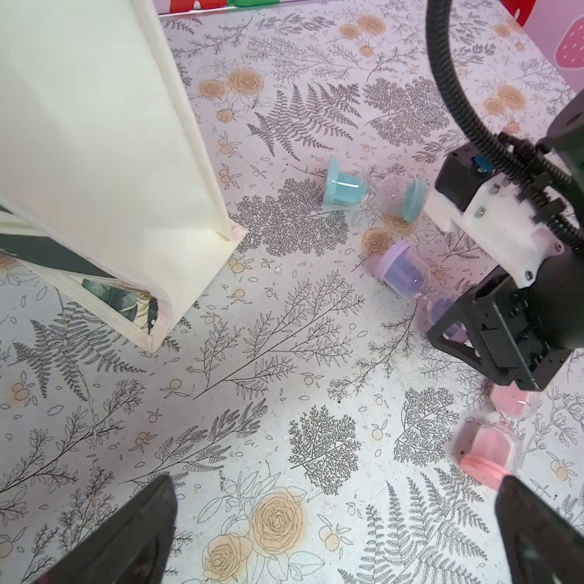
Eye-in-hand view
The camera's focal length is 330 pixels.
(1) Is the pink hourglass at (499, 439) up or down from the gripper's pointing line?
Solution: down
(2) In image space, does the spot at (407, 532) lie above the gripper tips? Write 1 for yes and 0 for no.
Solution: 0
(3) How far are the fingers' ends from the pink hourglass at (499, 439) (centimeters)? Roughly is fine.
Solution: around 22 centimeters
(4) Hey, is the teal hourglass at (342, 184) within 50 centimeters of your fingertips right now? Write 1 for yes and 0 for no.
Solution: 1
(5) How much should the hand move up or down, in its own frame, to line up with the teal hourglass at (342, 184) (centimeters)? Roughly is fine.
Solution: 4 centimeters up
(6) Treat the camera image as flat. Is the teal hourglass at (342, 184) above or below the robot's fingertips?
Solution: above
